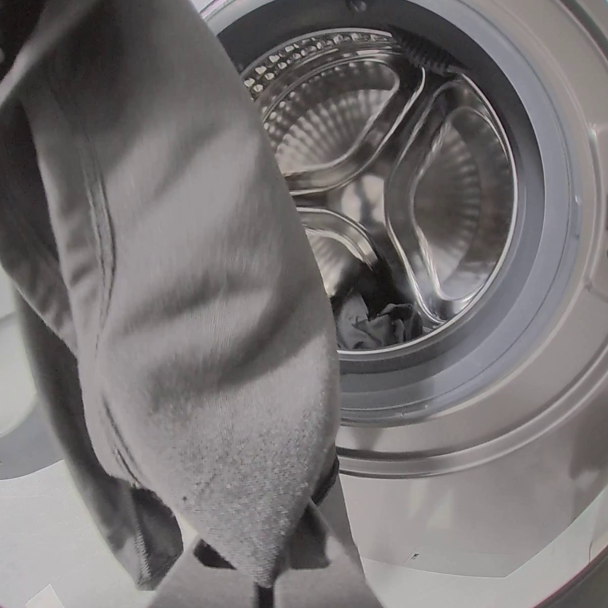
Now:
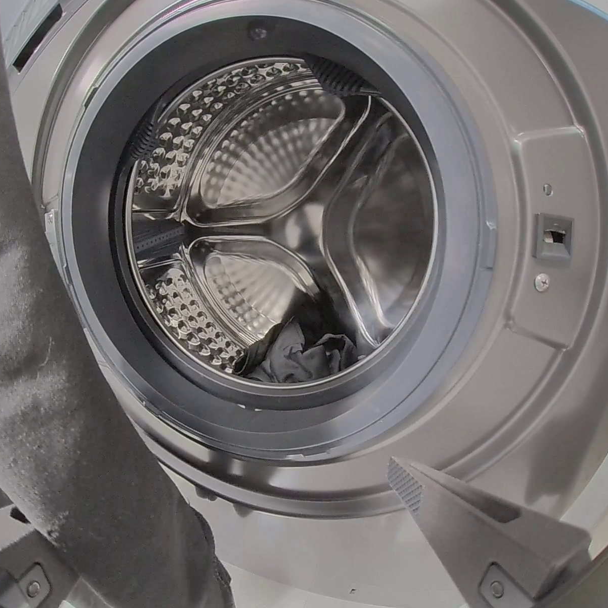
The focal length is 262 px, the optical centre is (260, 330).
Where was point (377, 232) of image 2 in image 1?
[435, 204]
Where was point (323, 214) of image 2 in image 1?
[384, 185]
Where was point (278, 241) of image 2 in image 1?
[337, 211]
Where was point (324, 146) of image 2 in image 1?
[379, 118]
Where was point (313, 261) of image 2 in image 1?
[372, 232]
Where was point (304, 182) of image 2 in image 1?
[359, 153]
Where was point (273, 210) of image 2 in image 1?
[332, 181]
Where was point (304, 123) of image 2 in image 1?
[353, 95]
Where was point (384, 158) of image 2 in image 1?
[440, 133]
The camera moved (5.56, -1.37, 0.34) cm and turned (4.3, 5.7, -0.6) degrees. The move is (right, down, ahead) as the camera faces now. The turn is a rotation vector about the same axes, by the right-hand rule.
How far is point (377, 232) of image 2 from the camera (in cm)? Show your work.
In image 1: (435, 204)
Lens distortion: too large to triangulate
Depth by eye ≈ 36.3 cm
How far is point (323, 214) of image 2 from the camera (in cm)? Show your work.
In image 1: (384, 185)
Lens distortion: too large to triangulate
Depth by eye ≈ 37.2 cm
